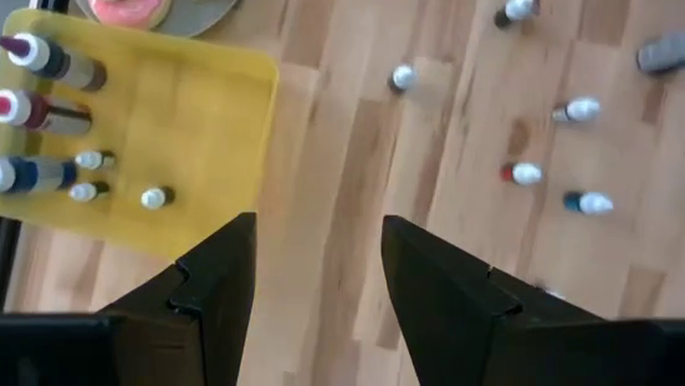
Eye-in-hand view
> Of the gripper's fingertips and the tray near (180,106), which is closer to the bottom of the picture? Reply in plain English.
The gripper's fingertips are nearer the bottom of the picture than the tray near (180,106).
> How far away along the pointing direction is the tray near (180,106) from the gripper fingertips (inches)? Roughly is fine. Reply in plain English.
Along the gripper's pointing direction, the tray near (180,106) lies ahead of the fingertips by 12 in.
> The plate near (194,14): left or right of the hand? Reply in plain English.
To center on the plate near (194,14), the arm must translate left.
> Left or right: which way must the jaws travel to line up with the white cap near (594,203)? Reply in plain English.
Measured against the claw, the white cap near (594,203) lies right.
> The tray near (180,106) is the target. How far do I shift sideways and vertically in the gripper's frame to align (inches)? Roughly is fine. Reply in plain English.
The in-plane displacement from the gripper axis to the tray near (180,106) amounts to 5 in left and 1 in down.
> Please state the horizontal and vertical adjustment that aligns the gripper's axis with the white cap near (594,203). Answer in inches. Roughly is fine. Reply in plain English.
The sideways and vertical offset from the gripper's axis to the white cap near (594,203) is 9 in right and 3 in down.
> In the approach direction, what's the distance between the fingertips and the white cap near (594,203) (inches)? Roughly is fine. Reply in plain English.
Moving straight along its axis, the tool tip reaches the level of the white cap near (594,203) after 8 in.
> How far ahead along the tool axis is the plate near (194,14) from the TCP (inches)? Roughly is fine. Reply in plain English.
Depth-wise, along the approach, the plate near (194,14) lies in front of the fingers by 13 in.
